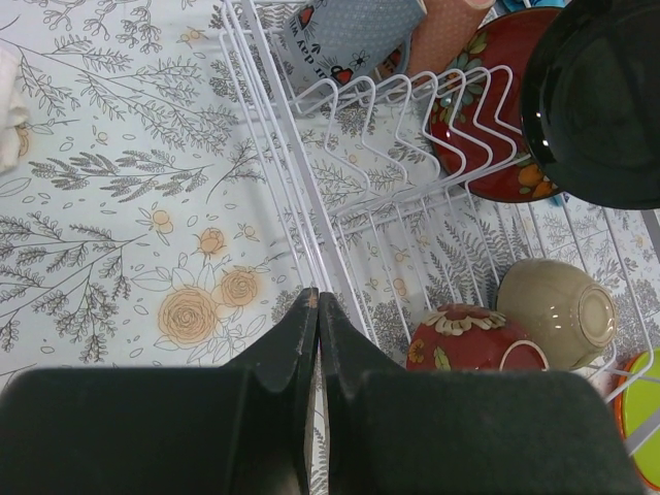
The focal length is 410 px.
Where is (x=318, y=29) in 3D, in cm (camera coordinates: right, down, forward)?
(-0.3, -15.3, 27.6)

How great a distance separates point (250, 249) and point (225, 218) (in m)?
0.03

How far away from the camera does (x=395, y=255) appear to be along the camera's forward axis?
36.3cm

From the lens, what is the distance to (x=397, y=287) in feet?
1.17

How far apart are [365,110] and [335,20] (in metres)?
0.11

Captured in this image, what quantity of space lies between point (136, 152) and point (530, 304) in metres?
0.34

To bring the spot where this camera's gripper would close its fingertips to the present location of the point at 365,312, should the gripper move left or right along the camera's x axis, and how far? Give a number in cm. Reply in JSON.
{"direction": "right", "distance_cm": 3.8}

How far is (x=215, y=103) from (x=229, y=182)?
0.06m

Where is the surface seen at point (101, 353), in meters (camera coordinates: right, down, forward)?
(-0.141, 0.065, 0.256)

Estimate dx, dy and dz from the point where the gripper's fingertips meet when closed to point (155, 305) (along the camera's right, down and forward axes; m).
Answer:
(-0.112, 0.019, 0.124)

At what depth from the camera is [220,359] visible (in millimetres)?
285

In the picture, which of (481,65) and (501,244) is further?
(501,244)

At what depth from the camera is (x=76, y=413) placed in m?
0.03

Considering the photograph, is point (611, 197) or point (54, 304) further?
point (611, 197)

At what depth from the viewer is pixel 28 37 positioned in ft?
0.88

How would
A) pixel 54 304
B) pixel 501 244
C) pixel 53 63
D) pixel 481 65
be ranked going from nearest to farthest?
pixel 54 304 < pixel 53 63 < pixel 481 65 < pixel 501 244

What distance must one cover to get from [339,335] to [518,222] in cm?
40.1

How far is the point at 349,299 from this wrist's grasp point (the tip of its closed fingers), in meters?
0.06

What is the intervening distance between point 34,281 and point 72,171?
0.245 ft

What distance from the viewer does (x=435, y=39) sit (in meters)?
0.31

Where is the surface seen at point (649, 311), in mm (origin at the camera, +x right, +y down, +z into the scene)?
(421, 78, 514)

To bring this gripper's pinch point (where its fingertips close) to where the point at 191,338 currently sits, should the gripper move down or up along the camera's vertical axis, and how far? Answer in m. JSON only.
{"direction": "down", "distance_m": 0.043}

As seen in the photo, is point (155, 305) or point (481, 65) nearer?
point (155, 305)

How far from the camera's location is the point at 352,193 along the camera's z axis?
0.35 meters

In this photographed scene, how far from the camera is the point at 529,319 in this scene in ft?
1.14

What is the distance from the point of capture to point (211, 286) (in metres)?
0.29

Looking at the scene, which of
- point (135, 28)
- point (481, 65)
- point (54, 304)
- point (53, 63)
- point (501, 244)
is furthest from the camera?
point (501, 244)
